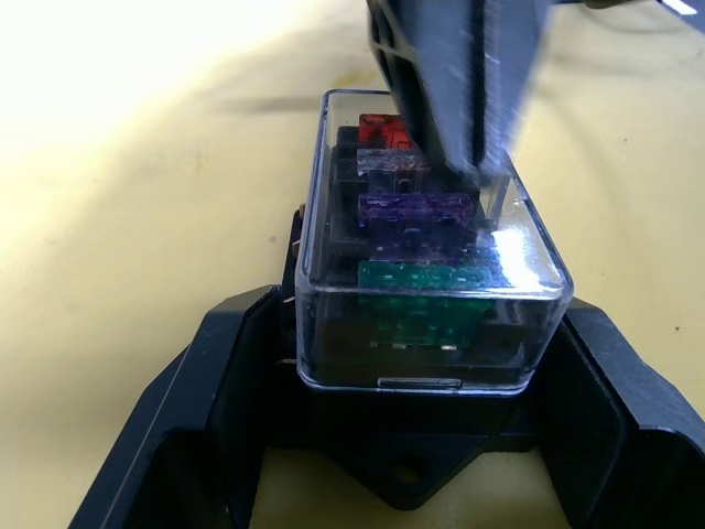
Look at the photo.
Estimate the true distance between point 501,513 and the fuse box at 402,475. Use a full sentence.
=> The estimated distance from the fuse box at 402,475 to point 501,513 is 2.4 cm.
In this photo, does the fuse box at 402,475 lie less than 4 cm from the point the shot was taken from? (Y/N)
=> N
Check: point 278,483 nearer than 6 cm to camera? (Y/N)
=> N
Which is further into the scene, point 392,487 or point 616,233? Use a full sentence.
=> Between point 392,487 and point 616,233, the one lying at greater depth is point 616,233.
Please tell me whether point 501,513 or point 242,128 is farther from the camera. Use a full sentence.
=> Depth comparison of point 501,513 and point 242,128: the farther is point 242,128.
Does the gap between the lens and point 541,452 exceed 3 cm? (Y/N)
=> Y
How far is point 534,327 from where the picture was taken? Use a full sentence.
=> Point 534,327 appears at a camera distance of 6.2 cm.
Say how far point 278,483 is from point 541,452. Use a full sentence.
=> The actual distance between point 278,483 and point 541,452 is close to 4.9 cm.
